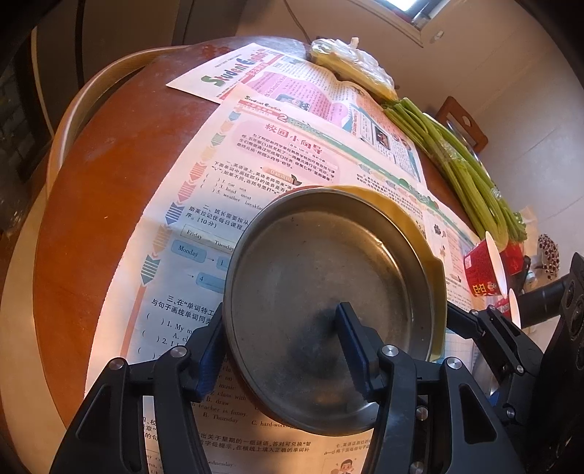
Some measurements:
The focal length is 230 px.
From this vantage point, how far off is the point at (x=456, y=337)? Report lengths in mm.
201
From this vantage point, how far off is the point at (x=418, y=374)? Report lengths in mm.
65
From this vantage point, how far off is the point at (x=466, y=150)? Report lengths in mm.
388
From this vantage point, how far off is the point at (x=435, y=302)? Report lengths in mm.
134
